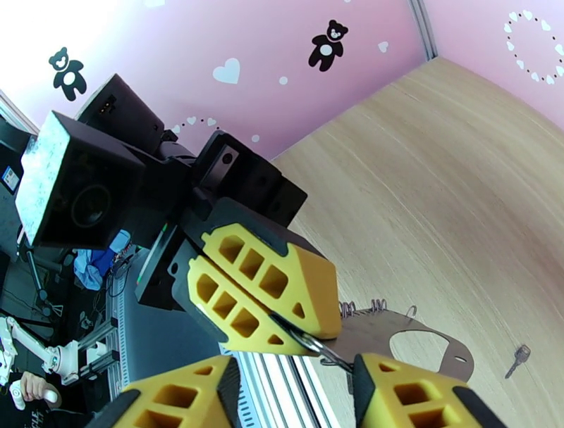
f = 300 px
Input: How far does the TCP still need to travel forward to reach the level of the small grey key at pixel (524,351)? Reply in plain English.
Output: The forward offset of the small grey key at pixel (524,351) from the gripper's fingertips along the tool axis is 10.6 cm.
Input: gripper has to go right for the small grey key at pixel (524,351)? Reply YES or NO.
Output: YES
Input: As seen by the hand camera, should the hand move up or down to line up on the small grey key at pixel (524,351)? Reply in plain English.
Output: For the fingers to point right at the small grey key at pixel (524,351), the wrist-cam view says move down.
